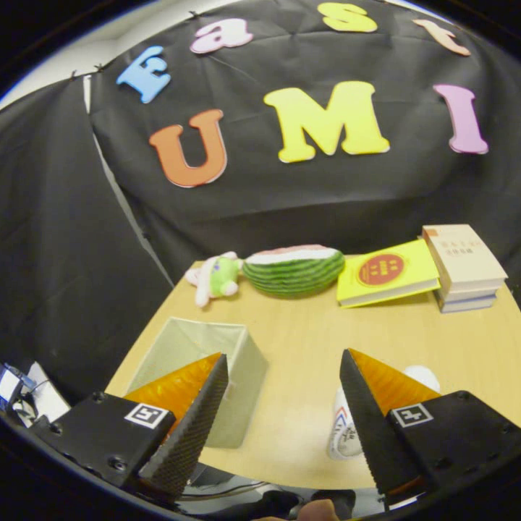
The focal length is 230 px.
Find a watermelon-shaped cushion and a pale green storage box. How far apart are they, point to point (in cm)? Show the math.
Watermelon-shaped cushion: at (289, 272), depth ~ 60.3 cm
Pale green storage box: at (189, 341), depth ~ 48.6 cm
Gap across the image ~ 29.7 cm
Depth gap = 60.3 - 48.6 = 11.7 cm
Straight-line distance = sqrt(gap across the image**2 + depth gap**2) = sqrt(29.7**2 + 11.7**2) = 31.9 cm
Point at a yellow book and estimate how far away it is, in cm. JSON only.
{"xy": [391, 273], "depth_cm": 55.5}
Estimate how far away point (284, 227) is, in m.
0.82
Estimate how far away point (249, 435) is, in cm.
32.7
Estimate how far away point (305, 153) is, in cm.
65.4
